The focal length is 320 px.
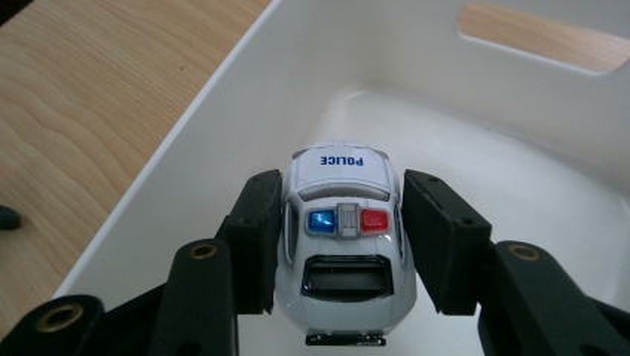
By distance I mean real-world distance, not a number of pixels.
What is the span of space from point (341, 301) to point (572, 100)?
15.8 centimetres

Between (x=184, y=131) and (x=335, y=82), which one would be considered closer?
(x=184, y=131)

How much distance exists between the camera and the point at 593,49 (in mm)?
210

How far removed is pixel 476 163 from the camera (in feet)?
0.62

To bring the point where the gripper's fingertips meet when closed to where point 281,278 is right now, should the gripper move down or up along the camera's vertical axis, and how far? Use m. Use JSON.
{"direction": "down", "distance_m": 0.021}

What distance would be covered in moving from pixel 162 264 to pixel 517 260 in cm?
12.2

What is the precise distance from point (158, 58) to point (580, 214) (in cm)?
29.8

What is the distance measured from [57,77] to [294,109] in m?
0.21

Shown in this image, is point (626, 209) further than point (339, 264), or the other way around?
point (626, 209)

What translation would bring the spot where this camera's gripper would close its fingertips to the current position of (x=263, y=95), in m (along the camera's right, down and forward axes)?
(-0.031, -0.043, 0.032)

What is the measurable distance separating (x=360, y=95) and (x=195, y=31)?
14.5cm

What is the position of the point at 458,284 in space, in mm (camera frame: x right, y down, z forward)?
(33, 25, 75)

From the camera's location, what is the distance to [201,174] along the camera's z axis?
13.0cm

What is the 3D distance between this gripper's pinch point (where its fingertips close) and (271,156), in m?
0.07

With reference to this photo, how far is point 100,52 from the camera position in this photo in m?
0.26

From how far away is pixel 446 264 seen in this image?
74 millimetres

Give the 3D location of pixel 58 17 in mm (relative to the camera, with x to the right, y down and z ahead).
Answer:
(-223, -140, 280)

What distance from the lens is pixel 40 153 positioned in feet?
0.76

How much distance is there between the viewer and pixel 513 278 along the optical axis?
0.199ft

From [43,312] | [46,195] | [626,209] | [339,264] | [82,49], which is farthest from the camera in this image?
[82,49]

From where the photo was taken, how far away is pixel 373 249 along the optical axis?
0.09 meters

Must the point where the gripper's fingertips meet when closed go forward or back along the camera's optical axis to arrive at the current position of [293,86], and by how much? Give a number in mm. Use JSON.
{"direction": "forward", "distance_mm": 49}

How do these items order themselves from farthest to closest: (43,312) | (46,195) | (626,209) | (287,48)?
(46,195), (626,209), (287,48), (43,312)

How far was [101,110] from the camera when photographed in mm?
238

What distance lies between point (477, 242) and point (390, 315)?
0.03 m

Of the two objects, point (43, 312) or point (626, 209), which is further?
point (626, 209)

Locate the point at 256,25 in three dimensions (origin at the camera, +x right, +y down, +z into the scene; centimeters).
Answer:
(-2.2, -5.8, 12.4)
